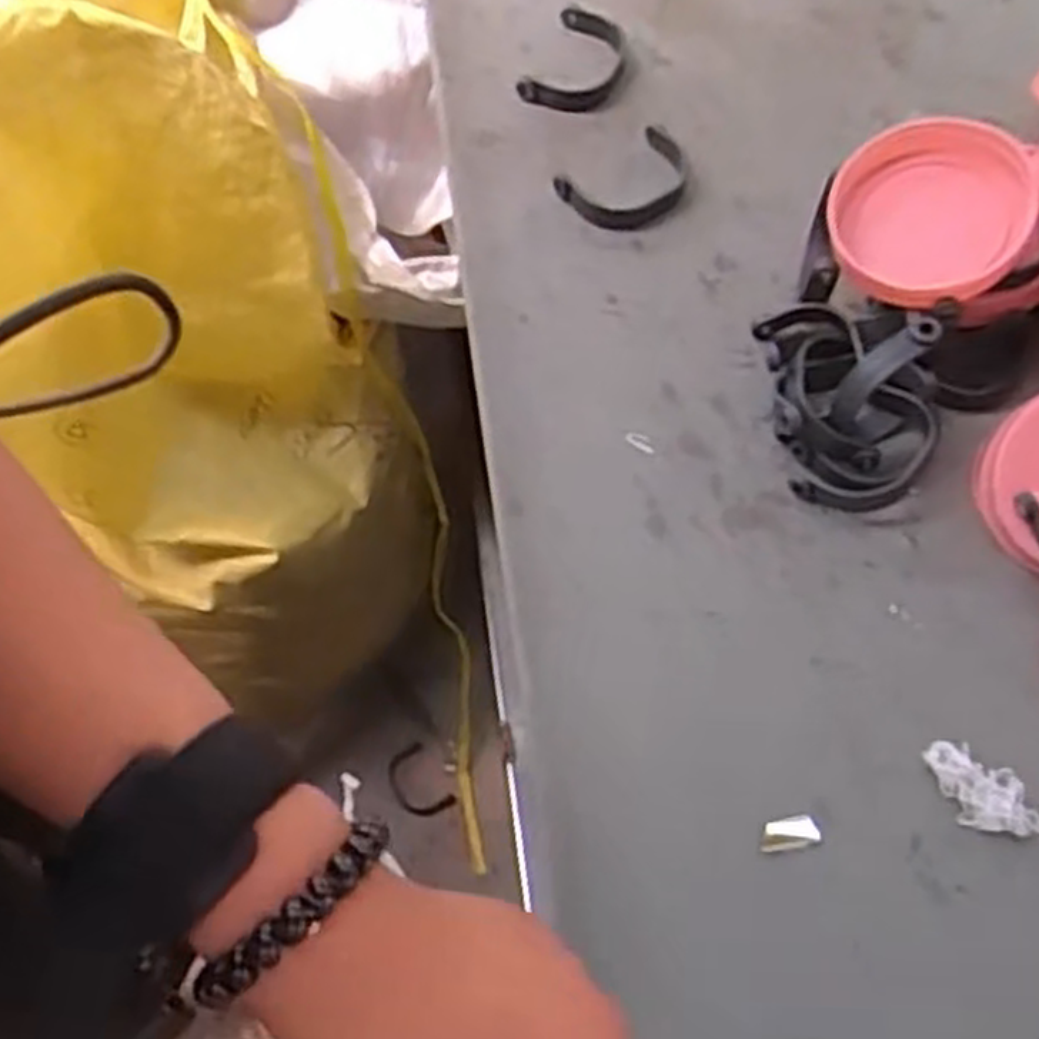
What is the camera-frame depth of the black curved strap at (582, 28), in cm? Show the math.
Opposite edges: (606, 17), (548, 110)
Physical size parallel to the image plane ≈ 7.0 cm
Size in pixels = sqrt((606 - 548)^2 + (110 - 17)^2) = 110 px
Focal length ≈ 1130 px
Depth = focal length * physical size / size in pixels = 1130 * 7.0 / 110 = 71.9 cm
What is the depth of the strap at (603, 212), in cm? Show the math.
Opposite edges: (569, 208), (680, 146)
Physical size parallel to the image plane ≈ 7.6 cm
Size in pixels = sqrt((680 - 569)^2 + (208 - 146)^2) = 127 px
Depth = focal length * physical size / size in pixels = 1130 * 7.6 / 127 = 67.6 cm
